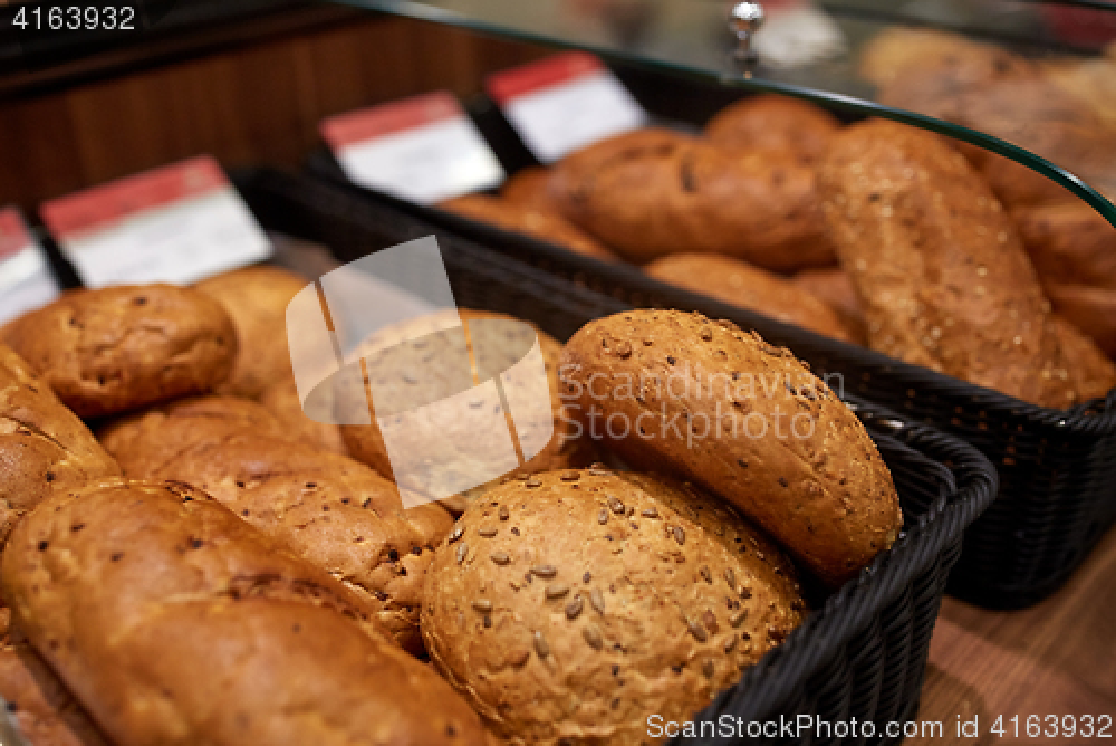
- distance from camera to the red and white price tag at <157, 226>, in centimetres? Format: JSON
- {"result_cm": 58}
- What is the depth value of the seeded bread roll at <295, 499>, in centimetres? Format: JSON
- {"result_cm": 39}
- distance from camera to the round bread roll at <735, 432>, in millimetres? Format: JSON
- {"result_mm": 338}
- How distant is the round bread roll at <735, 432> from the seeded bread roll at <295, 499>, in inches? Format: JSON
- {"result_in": 6}
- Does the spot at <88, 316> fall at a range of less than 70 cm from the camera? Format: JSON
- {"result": true}
